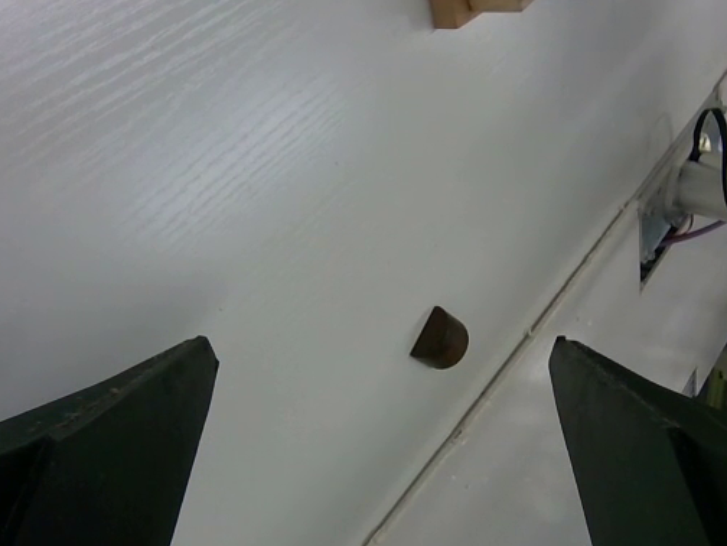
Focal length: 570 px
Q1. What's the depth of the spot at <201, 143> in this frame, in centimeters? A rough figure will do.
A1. The camera is 22 centimeters from the spot at <201, 143>.

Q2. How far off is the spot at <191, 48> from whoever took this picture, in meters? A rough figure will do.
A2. It's 0.20 meters away.

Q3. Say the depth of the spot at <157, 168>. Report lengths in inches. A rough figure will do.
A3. Looks like 8 inches.

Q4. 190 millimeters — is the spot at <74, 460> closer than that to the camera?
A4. Yes

